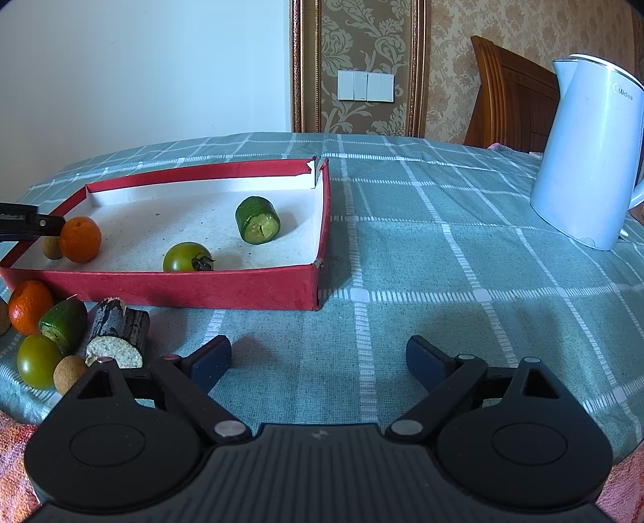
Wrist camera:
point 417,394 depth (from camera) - 135 mm.
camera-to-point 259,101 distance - 768 mm.
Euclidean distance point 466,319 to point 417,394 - 68 mm.
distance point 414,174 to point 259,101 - 609 mm.
